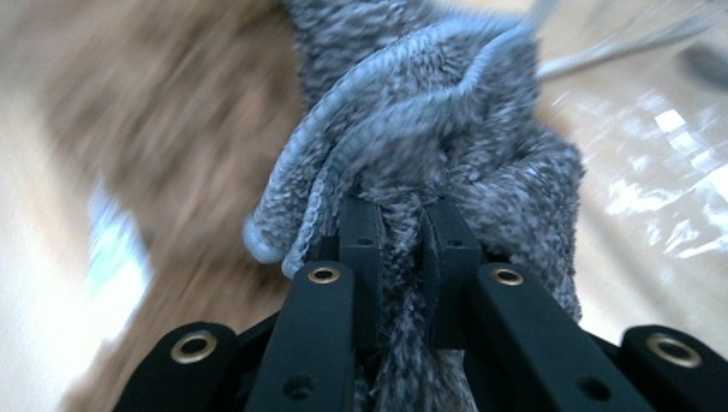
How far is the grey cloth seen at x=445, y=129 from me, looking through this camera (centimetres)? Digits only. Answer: 10.9
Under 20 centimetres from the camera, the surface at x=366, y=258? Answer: yes
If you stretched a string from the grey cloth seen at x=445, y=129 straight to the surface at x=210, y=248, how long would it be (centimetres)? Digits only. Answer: 13.1
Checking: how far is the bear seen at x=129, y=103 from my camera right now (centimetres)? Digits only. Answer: 22.3
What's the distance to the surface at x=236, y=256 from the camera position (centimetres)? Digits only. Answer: 18.2
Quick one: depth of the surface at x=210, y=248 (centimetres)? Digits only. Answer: 18.3
